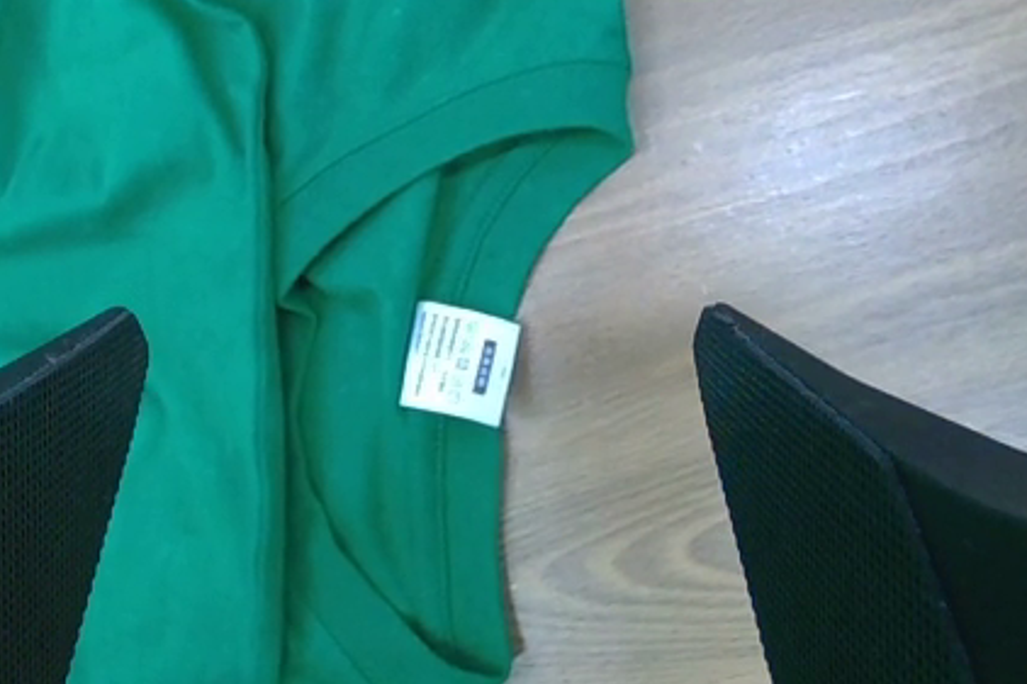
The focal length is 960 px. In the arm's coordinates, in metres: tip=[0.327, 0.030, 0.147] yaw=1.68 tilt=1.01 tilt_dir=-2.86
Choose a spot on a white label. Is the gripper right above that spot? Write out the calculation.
White label: at (458, 368)
Going straight down, the gripper lands at: (555, 320)
Error right in the image: about -0.027 m
Error up in the image: about -0.013 m
Image right, in the arm's axes = (cos(yaw), sin(yaw)) = (cos(1.68), sin(1.68)) = (-0.109, 0.994)
Image up, in the arm's axes = (-sin(yaw), cos(yaw)) = (-0.994, -0.109)
Move = error right * image right + error up * image up = -0.027 * (-0.109, 0.994) + (-0.013) * (-0.994, -0.109) = (0.016, -0.025) m
New position = tip + move = (0.327, 0.030) + (0.016, -0.025) = (0.343, 0.005) m
Distance to move = sqrt(0.016^2 + (-0.025)^2) = 0.030 m
Lined up (within 0.02 m)? 0.030 >= 0.02, so no
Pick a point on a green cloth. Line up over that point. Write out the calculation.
Green cloth: at (268, 81)
Going straight down, the gripper lands at: (555, 320)
Error right in the image: about -0.083 m
Error up in the image: about 0.072 m
Image right, in the arm's axes = (cos(yaw), sin(yaw)) = (cos(1.68), sin(1.68)) = (-0.109, 0.994)
Image up, in the arm's axes = (-sin(yaw), cos(yaw)) = (-0.994, -0.109)
Move = error right * image right + error up * image up = -0.083 * (-0.109, 0.994) + 0.072 * (-0.994, -0.109) = (-0.063, -0.090) m
New position = tip + move = (0.327, 0.030) + (-0.063, -0.090) = (0.264, -0.060) m
Distance to move = sqrt((-0.063)^2 + (-0.090)^2) = 0.110 m
Lined up already (within 0.02 m)? 0.110 >= 0.02, so no
